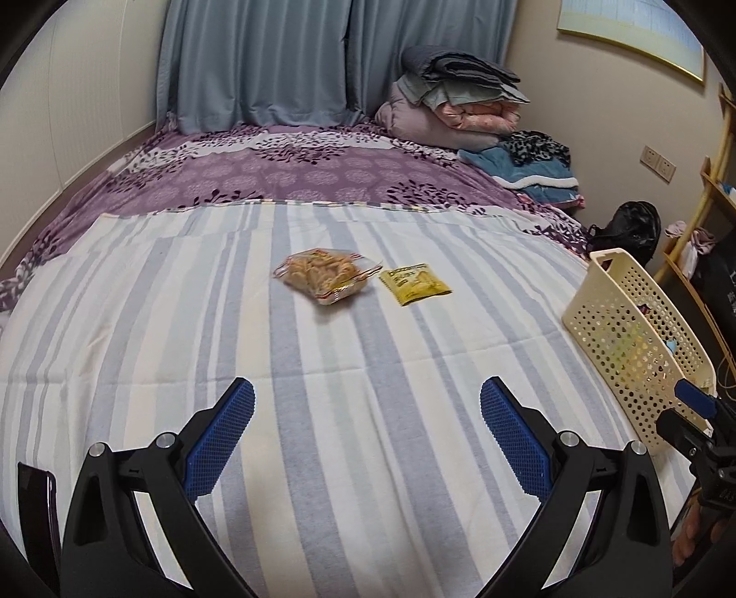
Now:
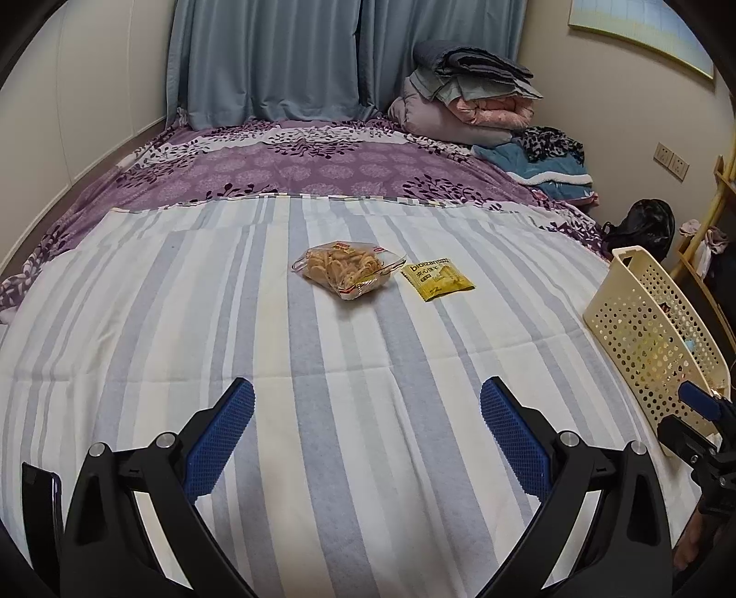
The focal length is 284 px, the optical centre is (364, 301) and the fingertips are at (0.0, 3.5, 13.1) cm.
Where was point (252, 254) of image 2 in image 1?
[237, 260]
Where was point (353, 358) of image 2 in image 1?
[330, 360]
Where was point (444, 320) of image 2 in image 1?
[419, 324]
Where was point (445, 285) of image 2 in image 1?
[422, 290]
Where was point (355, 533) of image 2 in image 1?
[332, 526]
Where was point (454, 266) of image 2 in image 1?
[431, 271]
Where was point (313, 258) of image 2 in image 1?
[294, 264]
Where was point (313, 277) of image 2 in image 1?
[293, 282]
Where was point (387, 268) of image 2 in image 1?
[364, 274]
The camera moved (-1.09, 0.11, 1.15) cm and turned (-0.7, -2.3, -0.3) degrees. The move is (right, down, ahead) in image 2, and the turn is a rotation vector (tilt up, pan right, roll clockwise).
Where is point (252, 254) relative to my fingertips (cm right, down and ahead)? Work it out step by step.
Match in image 1: (237, 260)
Lens distortion: small
Corrected for the turn = (237, 260) rotated by (0.7, 2.3, 0.3) degrees = (250, 257)
Disparity in y = 257 - 254 = 3 px, too small to triangulate
Estimated depth ≈ 33.2 cm
Right of the camera ≈ -14.0 cm
Down from the camera ≈ -5.9 cm
From the fingertips = (right, down, depth) - fingertips = (-14.0, -5.9, 33.2) - (0.0, 3.5, 13.1) = (-14.0, -9.4, 20.1) cm
Between the fingers? no
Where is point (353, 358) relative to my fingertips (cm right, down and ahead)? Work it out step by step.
Match in image 1: (330, 360)
Lens distortion: small
Corrected for the turn = (330, 360) rotated by (0.7, 2.3, 0.3) degrees = (341, 356)
Disparity in x = 341 - 353 = -12 px
Pixels from centre = 341 - 364 = -23 px
Depth = (focal length × move right - pixels from centre × move ahead) / disparity = (284 × (-1.09) - (-23) × 1.15) / (-12) = (-309.56 - (-26.45)) / (-12) = -283.11 / (-12) = 23.6 cm
Right of the camera = (x - centre x) × depth / focal length = (353 - 364) × 23.6 / 284 = -0.9 cm
Down from the camera = (y - centre y) × depth / focal length = (358 - 301) × 23.6 / 284 = 4.7 cm
From the fingertips = (right, down, depth) - fingertips = (-0.9, 4.7, 23.6) - (0.0, 3.5, 13.1) = (-0.9, 1.2, 10.5) cm
Between the fingers? no
